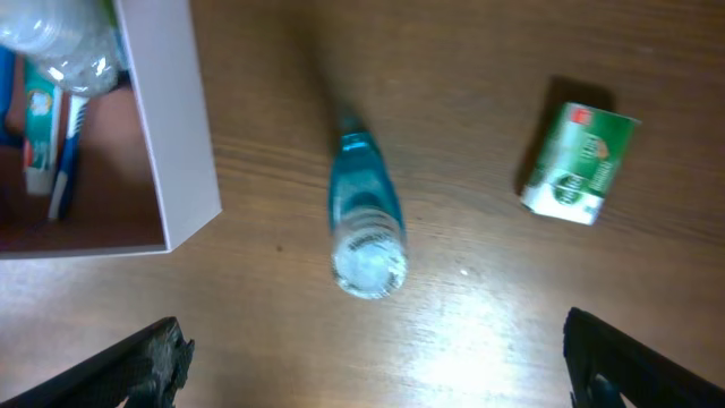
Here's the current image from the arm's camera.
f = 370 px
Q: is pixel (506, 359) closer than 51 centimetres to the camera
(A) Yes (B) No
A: A
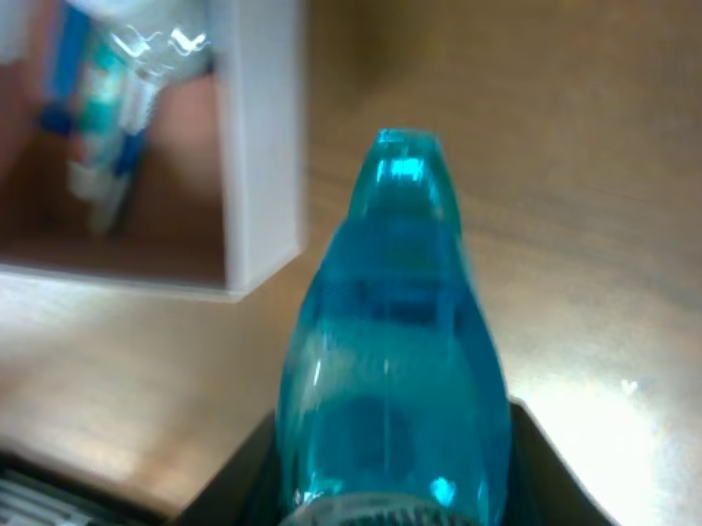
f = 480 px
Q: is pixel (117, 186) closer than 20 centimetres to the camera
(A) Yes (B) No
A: B
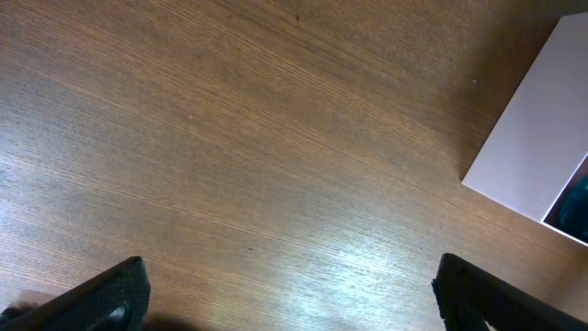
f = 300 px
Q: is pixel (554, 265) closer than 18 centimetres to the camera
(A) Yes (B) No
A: B
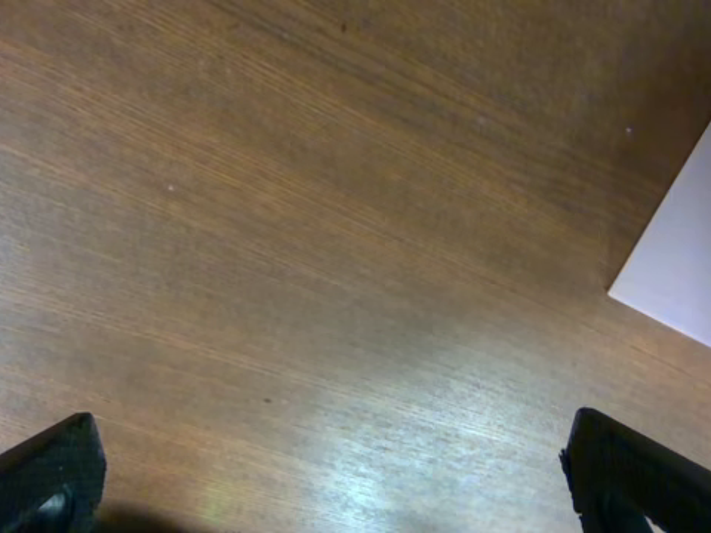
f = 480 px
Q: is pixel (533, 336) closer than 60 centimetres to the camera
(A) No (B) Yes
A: B
